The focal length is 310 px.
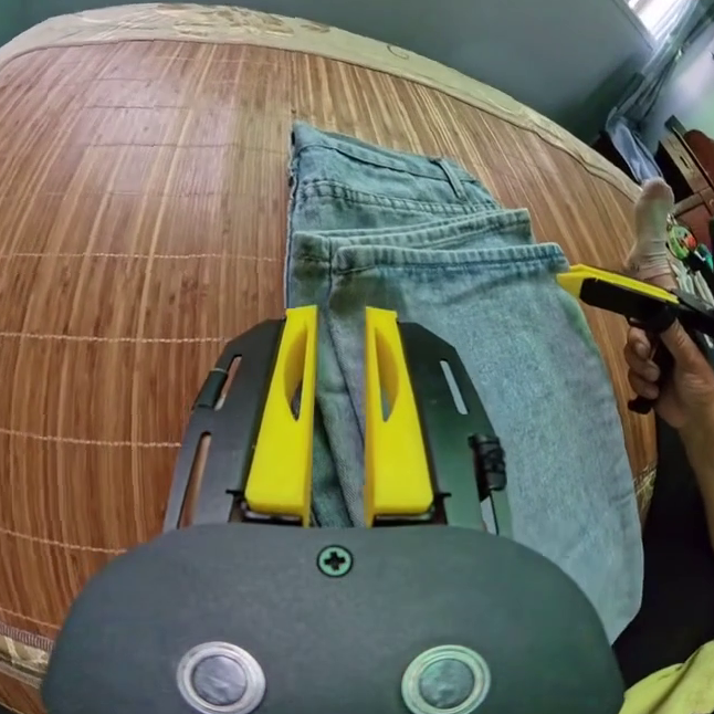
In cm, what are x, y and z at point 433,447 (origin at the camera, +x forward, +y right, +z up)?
(7.8, 2.0, -2.3)

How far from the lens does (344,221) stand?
7.75 inches

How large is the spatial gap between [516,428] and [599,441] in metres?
0.121

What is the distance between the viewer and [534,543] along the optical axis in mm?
198

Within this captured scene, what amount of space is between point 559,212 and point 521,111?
0.329 m

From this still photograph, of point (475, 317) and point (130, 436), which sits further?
point (475, 317)

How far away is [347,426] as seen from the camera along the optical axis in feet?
0.548

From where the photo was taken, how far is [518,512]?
199 millimetres

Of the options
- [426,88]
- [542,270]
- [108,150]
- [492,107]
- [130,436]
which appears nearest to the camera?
[130,436]

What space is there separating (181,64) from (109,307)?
327mm

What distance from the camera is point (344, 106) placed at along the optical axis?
29.0cm

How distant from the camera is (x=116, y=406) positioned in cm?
14.6

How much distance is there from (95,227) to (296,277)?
158 millimetres

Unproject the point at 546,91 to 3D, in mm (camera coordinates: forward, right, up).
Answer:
(933, 902, 1155)

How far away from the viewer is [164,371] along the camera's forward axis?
0.532 feet

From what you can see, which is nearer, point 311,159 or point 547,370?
point 311,159

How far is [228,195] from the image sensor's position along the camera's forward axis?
20.7cm

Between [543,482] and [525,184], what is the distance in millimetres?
406

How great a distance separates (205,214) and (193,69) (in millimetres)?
244

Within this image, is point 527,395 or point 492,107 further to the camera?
point 492,107

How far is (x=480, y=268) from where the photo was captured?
236 mm

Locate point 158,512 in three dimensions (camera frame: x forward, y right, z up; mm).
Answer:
(141, -107, -90)

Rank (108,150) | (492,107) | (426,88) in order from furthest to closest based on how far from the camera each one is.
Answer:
(492,107)
(426,88)
(108,150)
